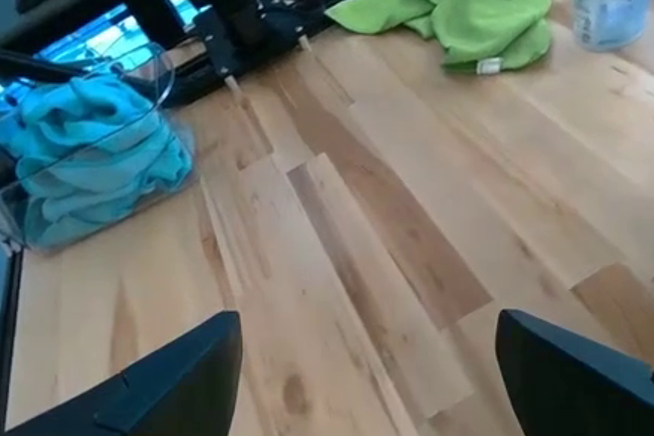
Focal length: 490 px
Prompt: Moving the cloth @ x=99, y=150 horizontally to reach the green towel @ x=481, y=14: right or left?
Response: Right

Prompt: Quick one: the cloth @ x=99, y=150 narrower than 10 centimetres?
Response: No

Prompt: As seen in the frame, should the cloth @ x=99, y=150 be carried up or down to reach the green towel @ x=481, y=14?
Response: Up

